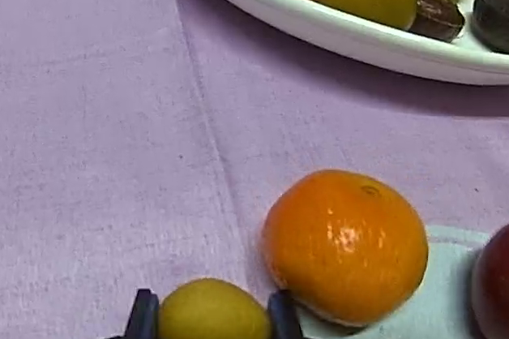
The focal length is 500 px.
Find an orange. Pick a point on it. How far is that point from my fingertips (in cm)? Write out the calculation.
Where the fingertips would meet: at (209, 307), depth: about 13.1 cm
Orange: at (343, 242), depth: about 11.1 cm
Forward = object depth - fingertip depth = 11.1 - 13.1 = -2.0 cm
Right of the fingertips: about 3.1 cm
Down from the fingertips: about -2.0 cm
Distance = sqrt(forward^2 + right^2 + down^2) = sqrt((-2.0)^2 + 3.1^2 + (-2.0)^2) = 4.2 cm
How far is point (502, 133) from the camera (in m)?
0.18
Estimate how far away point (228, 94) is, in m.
0.18
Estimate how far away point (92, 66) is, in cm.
18.1
